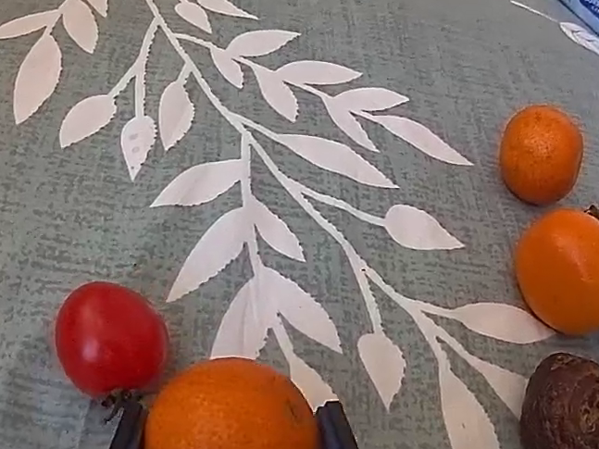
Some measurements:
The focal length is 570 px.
In a top-bottom mirrored copy of this photo, which side shows the red tomato at column 107, row 332, left or right? Answer: Left
Imagine a barrier running down the right edge of the frame. Which would be nearer to it sideways, the red tomato at column 107, row 332 or the orange at column 230, row 432? Answer: The orange
If the dark wrinkled fruit at column 575, row 412 tows the orange at column 230, row 432 behind it, which way is the pair heading in the image, right or left? Answer: Right
If a banner gradually covered the image from the top down, which of the red tomato at column 107, row 332 or the orange at column 230, row 432 would be hidden first? Answer: The red tomato
Which way should the camera pan to push the dark wrinkled fruit at column 575, row 412 out of the frame as quickly as possible: right or left? Answer: Left
